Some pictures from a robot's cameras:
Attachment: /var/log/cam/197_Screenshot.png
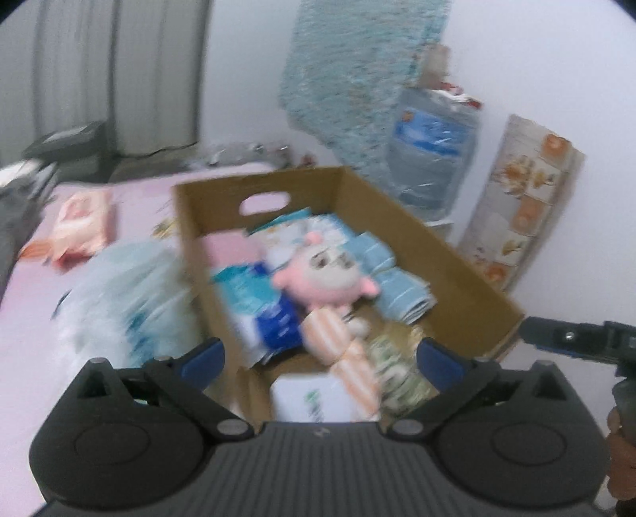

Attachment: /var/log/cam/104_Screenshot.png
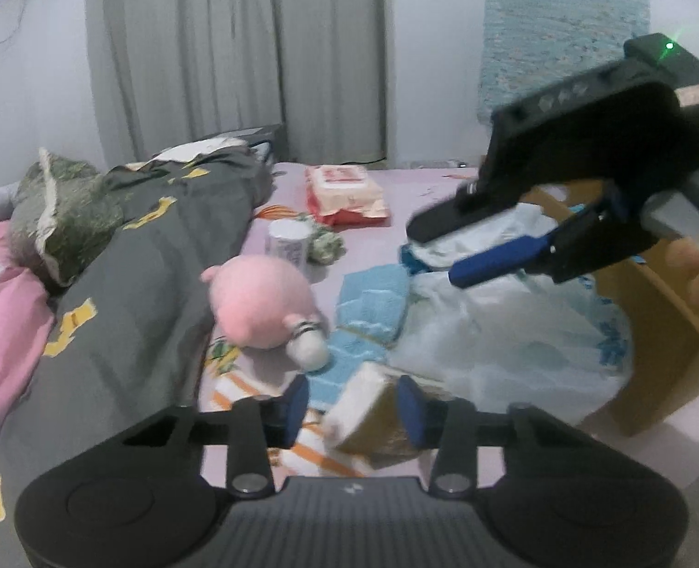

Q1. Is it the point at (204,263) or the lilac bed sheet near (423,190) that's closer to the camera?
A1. The point at (204,263), I think.

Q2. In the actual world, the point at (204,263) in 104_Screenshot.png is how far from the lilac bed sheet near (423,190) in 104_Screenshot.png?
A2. Just about 437 millimetres.

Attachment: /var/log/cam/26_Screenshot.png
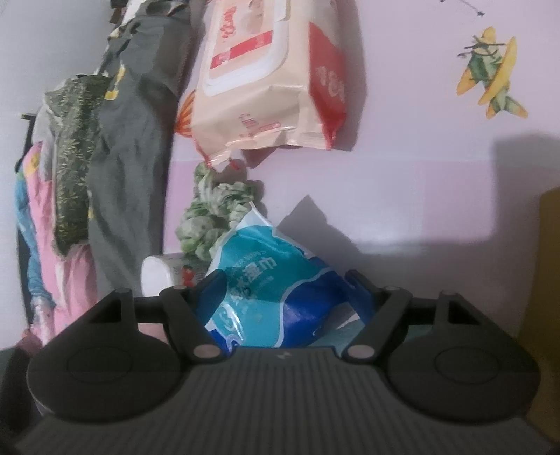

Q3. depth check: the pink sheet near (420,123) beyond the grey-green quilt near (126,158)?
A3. no

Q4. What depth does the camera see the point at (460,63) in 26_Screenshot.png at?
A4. It's roughly 117 millimetres from the lens.

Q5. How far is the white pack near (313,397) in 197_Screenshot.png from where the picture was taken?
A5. Somewhere near 235 millimetres.

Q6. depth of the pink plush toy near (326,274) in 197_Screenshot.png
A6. I'd estimate 349 millimetres.

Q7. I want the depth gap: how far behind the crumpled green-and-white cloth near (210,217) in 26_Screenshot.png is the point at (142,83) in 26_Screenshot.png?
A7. 38 millimetres, approximately.

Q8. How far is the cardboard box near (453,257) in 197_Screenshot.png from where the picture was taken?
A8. That's 351 millimetres.

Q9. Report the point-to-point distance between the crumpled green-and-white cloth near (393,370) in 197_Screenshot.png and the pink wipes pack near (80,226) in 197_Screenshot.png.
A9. Close to 497 millimetres.

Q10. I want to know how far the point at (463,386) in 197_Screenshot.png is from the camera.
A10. Somewhere near 77 millimetres.

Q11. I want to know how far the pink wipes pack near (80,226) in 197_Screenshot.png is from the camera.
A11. I'd estimate 361 millimetres.

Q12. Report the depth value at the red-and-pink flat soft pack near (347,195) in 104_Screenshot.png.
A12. About 492 millimetres from the camera.

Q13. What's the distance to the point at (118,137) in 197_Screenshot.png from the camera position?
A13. It's 1768 millimetres away.

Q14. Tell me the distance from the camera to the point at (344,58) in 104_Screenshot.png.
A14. Close to 1989 millimetres.

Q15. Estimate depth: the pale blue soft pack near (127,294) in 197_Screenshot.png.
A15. 217 millimetres from the camera.

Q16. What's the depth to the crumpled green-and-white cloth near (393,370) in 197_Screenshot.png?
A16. The depth is 265 millimetres.

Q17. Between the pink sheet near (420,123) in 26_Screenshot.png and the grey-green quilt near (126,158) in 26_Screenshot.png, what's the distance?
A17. About 302 millimetres, straight-line.

